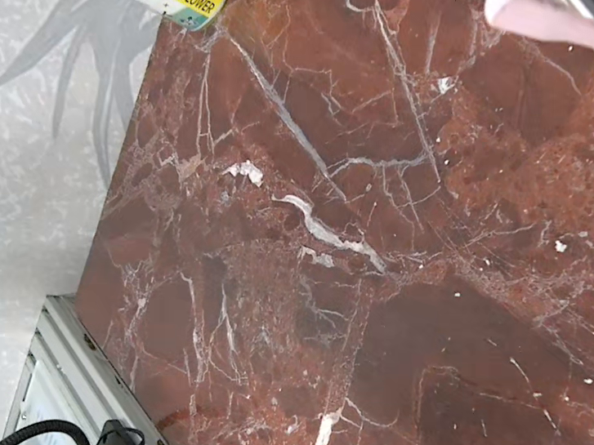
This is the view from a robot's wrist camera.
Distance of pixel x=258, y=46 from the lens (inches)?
about 19.2 in

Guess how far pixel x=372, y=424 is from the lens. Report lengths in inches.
about 13.5 in

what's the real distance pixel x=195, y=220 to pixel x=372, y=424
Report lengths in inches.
about 9.9 in

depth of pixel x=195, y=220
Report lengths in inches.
about 20.3 in

